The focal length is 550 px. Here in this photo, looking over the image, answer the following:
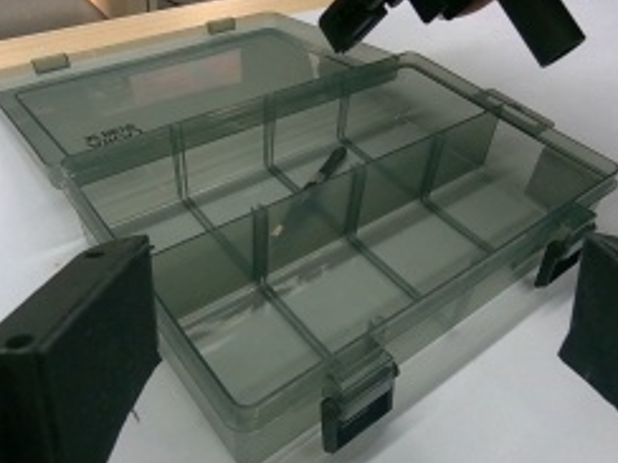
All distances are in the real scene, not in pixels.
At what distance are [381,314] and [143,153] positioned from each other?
0.395ft

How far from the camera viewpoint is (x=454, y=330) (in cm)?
21.9

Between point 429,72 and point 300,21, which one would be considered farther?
point 300,21

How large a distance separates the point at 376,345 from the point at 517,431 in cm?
6.8

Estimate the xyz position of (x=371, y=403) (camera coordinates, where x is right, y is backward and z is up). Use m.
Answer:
(0.019, -0.167, -0.052)

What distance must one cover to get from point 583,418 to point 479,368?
0.039 meters

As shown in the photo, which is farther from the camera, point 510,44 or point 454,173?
point 510,44

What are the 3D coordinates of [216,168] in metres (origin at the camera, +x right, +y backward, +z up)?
(-0.044, -0.263, 0.030)

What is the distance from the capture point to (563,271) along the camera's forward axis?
23.7 cm

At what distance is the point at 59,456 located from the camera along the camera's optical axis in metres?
0.069

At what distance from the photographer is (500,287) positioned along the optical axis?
0.227 meters

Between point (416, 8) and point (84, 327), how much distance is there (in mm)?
261

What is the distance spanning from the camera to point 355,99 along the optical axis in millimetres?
331

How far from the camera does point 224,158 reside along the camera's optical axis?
263 millimetres

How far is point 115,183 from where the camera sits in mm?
233

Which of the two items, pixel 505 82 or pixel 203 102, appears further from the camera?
pixel 505 82

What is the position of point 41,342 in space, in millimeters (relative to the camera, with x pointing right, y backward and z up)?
(-31, -65, -13)

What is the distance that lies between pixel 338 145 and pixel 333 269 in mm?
91

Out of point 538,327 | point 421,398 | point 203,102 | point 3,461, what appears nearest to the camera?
point 3,461

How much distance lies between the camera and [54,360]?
67 mm

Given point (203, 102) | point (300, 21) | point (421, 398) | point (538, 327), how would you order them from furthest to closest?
1. point (300, 21)
2. point (203, 102)
3. point (538, 327)
4. point (421, 398)

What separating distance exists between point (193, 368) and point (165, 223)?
10.5 cm

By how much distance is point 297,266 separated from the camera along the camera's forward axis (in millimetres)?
234
